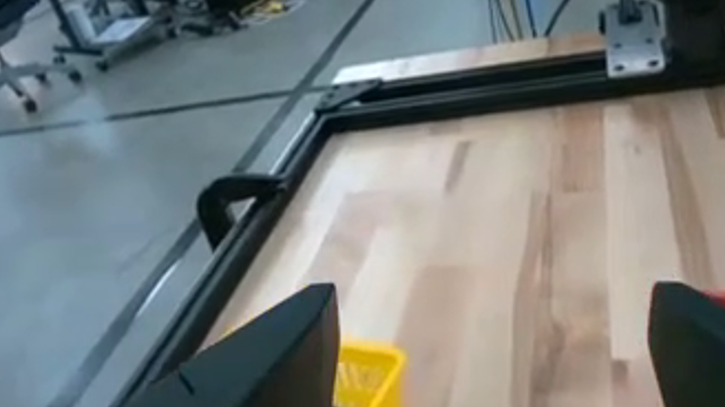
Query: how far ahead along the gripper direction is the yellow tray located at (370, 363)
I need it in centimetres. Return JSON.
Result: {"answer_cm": 21.1}
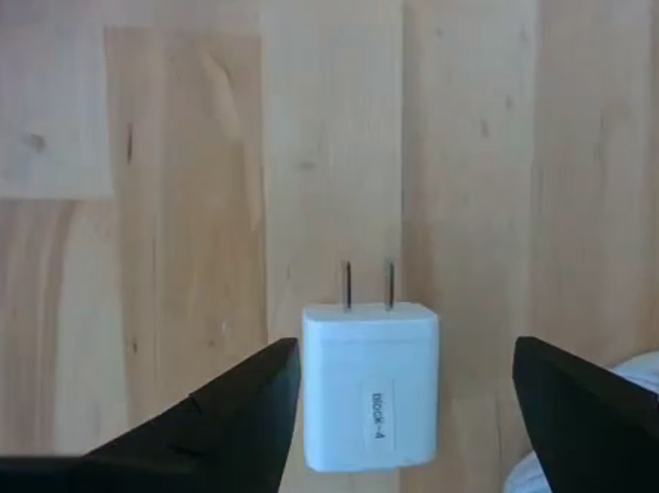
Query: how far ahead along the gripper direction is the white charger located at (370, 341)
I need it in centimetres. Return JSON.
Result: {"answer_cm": 2.0}
